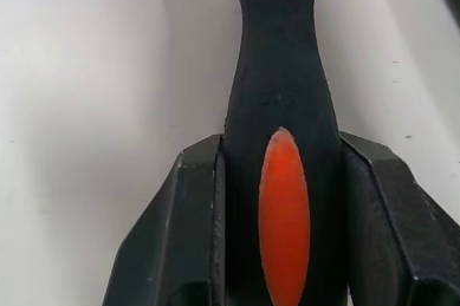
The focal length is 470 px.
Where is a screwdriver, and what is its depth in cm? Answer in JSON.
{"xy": [279, 183], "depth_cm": 7.7}
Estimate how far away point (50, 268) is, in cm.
9.3
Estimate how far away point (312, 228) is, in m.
0.077
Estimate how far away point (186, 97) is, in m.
0.101
